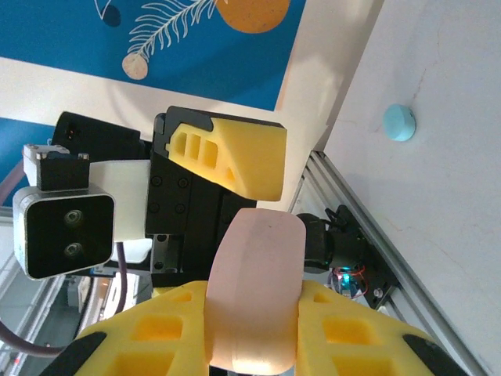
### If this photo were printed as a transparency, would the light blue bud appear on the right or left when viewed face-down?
left

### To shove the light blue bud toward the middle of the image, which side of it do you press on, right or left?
right

